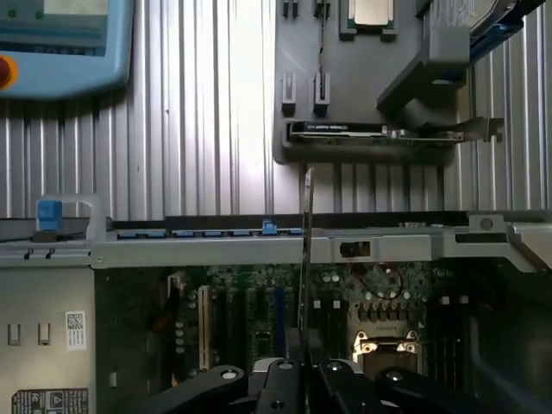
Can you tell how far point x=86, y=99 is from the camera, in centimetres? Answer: Approximately 39.1 centimetres
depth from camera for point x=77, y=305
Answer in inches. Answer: Approximately 8.8 inches
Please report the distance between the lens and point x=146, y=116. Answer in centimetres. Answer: Approximately 39.1 centimetres
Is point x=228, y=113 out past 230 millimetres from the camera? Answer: Yes
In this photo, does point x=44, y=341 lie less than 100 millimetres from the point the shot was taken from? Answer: No
